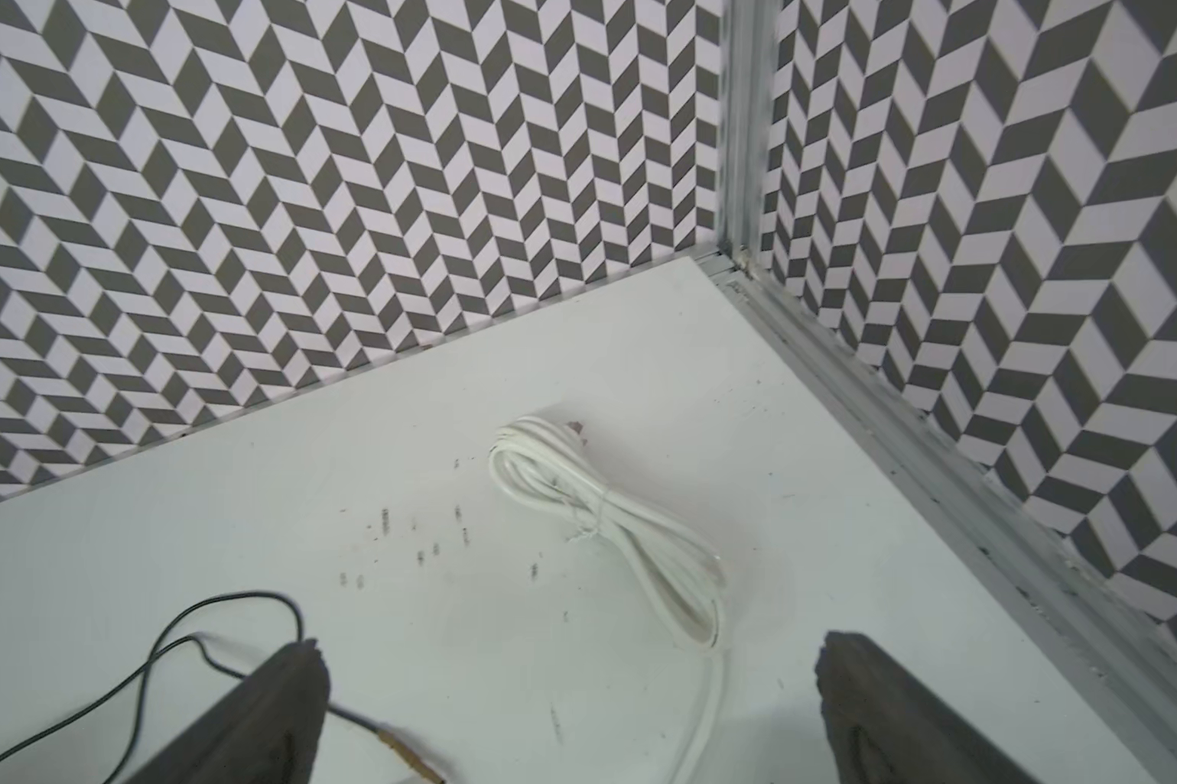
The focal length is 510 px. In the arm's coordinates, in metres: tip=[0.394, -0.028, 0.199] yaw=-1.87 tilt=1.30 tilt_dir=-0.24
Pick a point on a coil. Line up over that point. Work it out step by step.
Coil: pixel (602, 511)
Spot straight below the gripper: below the image
Error right in the image ~ 0.012 m
Error up in the image ~ 0.126 m
Image right, in the arm's axes = (cos(yaw), sin(yaw)) = (cos(-1.87), sin(-1.87)) = (-0.295, -0.956)
Image up, in the arm's axes = (-sin(yaw), cos(yaw)) = (0.956, -0.295)
Move = error right * image right + error up * image up = 0.012 * (-0.295, -0.956) + 0.126 * (0.956, -0.295) = (0.117, -0.049) m
Target = tip + move = (0.394, -0.028) + (0.117, -0.049) = (0.511, -0.077) m
Distance to move = sqrt(0.117**2 + (-0.049)**2) = 0.127 m
Already lined up (within 0.02 m)? 0.127 >= 0.02, so no
